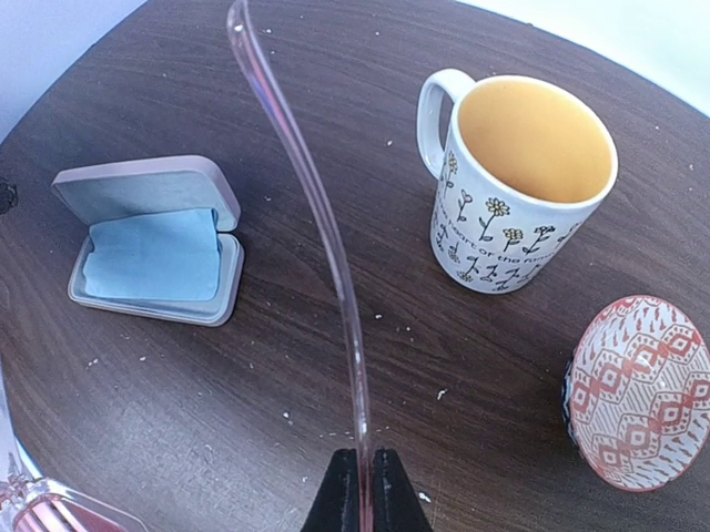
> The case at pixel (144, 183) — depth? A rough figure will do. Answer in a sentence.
It's roughly 22 cm from the lens.
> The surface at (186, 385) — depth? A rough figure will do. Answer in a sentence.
It's roughly 24 cm from the lens.
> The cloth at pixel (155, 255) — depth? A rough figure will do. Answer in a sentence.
It's roughly 27 cm from the lens.
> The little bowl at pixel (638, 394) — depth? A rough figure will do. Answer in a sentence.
It's roughly 20 cm from the lens.
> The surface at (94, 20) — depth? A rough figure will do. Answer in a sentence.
It's roughly 47 cm from the lens.
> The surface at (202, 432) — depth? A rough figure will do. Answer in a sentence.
It's roughly 23 cm from the lens.
